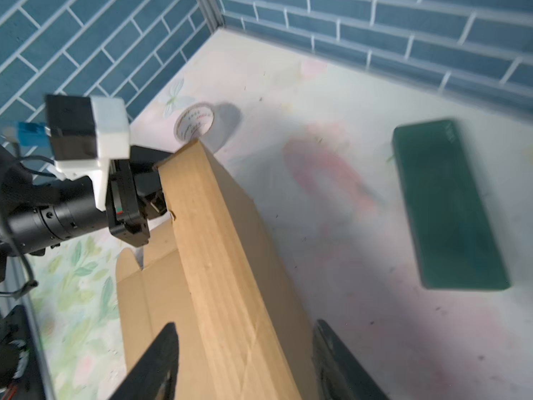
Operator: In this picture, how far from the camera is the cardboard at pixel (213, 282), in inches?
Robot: Approx. 6.9 inches.
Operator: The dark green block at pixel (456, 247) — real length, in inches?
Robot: Approx. 7.6 inches.
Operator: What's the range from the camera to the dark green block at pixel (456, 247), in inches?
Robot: Approx. 10.2 inches.
